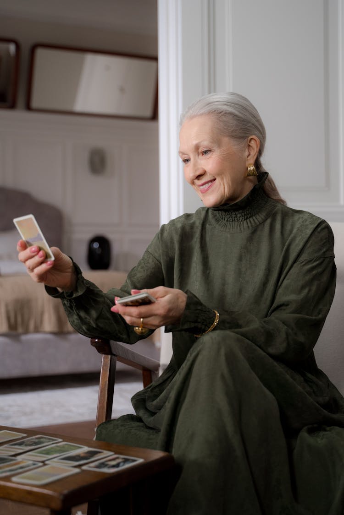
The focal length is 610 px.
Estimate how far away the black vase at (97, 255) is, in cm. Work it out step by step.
Edge pixels: (99, 235), (99, 270)
Physical span ≈ 38.5 cm
Span in pixels = 270 - 235 = 35 px
Depth = focal length × physical span / span in pixels = 610 × 38.5 / 35 = 671.0 cm
